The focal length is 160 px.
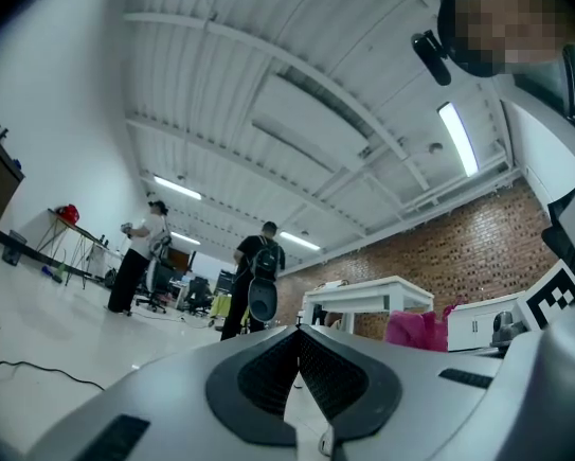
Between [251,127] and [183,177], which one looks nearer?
[251,127]

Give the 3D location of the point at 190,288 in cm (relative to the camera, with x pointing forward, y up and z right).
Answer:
(397.1, -159.0, -276.7)

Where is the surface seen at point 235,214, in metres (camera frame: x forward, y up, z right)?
(4.091, 0.424, -1.344)

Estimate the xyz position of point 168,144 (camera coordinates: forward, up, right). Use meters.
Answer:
(2.584, 1.709, -2.291)

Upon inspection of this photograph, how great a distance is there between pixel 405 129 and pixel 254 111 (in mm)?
1985

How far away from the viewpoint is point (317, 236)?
446.4cm

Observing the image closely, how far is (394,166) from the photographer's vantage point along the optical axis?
2.182 meters

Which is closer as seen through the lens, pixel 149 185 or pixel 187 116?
pixel 187 116

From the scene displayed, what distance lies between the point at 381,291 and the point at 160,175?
4.772 meters

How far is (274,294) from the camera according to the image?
152.1cm

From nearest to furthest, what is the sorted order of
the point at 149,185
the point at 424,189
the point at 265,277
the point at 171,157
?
the point at 265,277 < the point at 424,189 < the point at 171,157 < the point at 149,185

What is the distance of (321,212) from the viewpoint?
11.641 feet

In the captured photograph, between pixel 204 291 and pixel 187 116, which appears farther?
pixel 204 291

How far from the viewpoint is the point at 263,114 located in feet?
6.247

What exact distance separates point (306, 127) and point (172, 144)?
2.590m

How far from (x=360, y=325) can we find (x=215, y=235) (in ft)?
17.448

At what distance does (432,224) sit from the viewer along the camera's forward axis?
232.6 centimetres

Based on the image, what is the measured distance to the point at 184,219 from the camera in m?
5.058

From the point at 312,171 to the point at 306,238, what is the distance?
227.7 cm

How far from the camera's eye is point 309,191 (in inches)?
123.06

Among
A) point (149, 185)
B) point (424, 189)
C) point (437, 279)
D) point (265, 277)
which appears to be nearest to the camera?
point (265, 277)

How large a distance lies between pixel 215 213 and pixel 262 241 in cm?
322.0

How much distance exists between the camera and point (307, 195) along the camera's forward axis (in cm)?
312.9
